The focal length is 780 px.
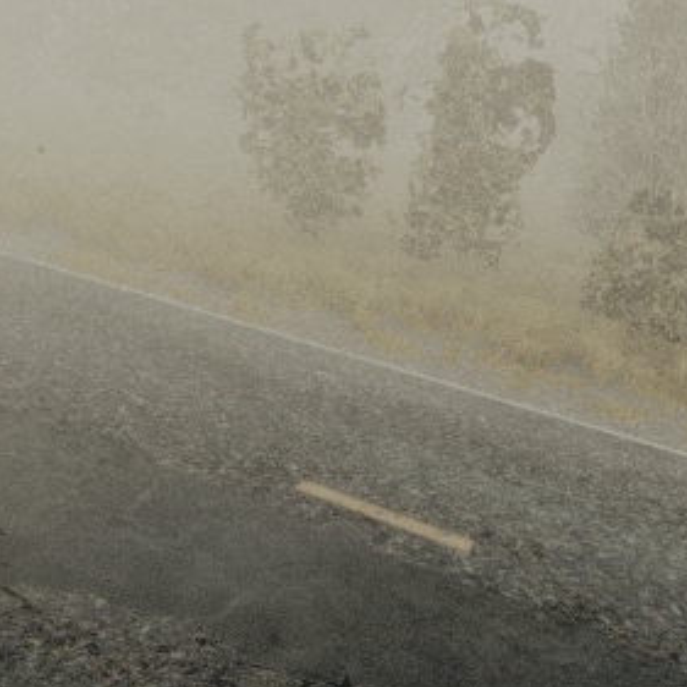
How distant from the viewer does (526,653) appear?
4.58 meters

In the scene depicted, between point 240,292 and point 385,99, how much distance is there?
70.6ft

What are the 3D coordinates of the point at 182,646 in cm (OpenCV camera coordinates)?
(-91, 175, 440)

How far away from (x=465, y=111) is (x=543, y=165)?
81.1 feet

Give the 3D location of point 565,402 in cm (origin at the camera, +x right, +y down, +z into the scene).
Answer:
(289, 79, 984)

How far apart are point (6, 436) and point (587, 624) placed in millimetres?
4774

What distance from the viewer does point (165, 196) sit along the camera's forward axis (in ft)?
62.0

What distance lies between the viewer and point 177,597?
15.8 feet

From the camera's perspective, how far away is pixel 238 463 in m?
6.55

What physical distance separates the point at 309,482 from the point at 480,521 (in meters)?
1.43

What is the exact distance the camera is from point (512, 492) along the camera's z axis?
6643 mm

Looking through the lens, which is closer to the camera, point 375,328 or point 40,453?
point 40,453

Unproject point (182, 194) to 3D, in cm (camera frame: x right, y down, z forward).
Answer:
(-363, -332, 1893)

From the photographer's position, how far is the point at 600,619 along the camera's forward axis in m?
4.98

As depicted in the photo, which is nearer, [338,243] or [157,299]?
[157,299]

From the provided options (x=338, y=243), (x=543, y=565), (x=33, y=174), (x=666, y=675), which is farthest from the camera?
(x=33, y=174)

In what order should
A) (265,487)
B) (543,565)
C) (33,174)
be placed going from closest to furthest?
(543,565), (265,487), (33,174)

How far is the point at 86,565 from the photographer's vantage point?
503cm

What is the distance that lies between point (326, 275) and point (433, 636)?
27.6ft

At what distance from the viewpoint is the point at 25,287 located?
35.3 ft

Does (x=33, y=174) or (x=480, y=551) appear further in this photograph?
(x=33, y=174)

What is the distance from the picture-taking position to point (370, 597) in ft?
16.3

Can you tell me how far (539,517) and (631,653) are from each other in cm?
170
